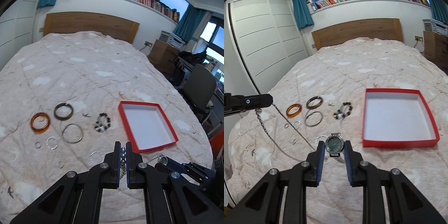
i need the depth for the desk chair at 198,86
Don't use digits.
Eight hundred eighty-eight millimetres
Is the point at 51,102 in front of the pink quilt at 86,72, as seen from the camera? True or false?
True
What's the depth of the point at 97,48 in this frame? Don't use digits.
Nine hundred fifty-seven millimetres
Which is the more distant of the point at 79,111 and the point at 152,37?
The point at 152,37
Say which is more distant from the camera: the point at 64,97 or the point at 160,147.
The point at 64,97
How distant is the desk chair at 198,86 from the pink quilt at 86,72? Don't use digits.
One thousand one hundred sixty-six millimetres
